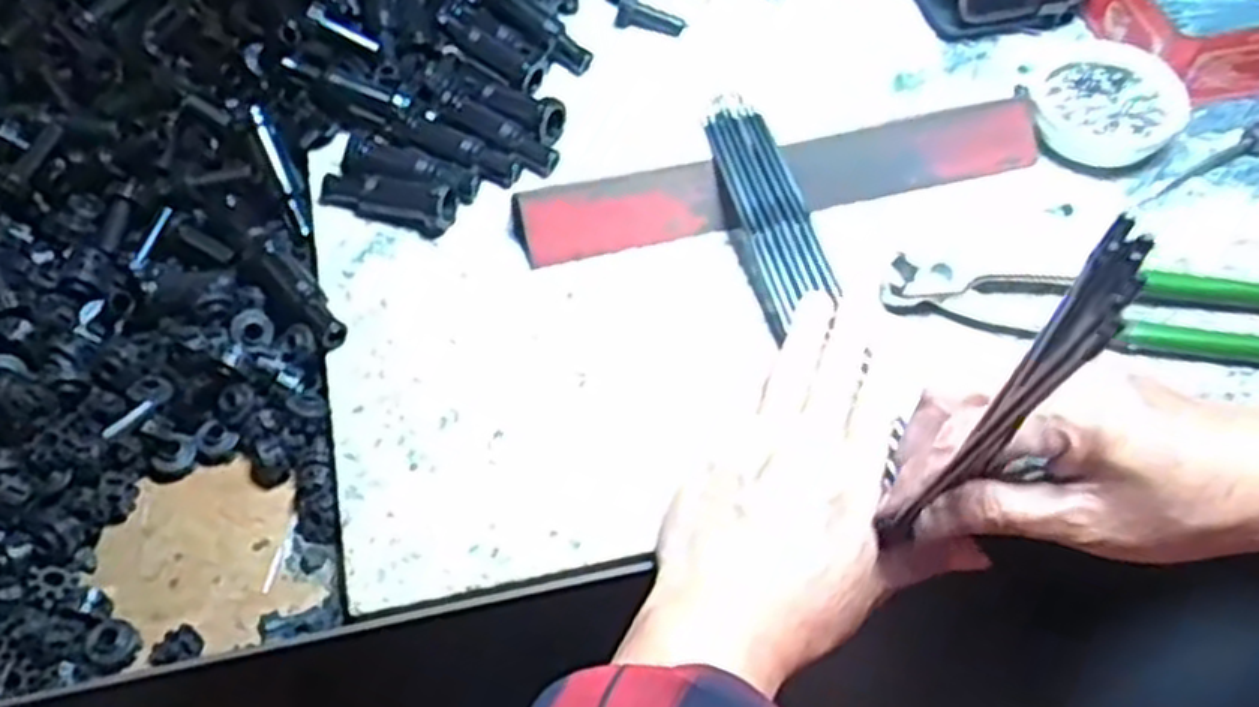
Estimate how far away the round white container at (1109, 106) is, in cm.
55.4
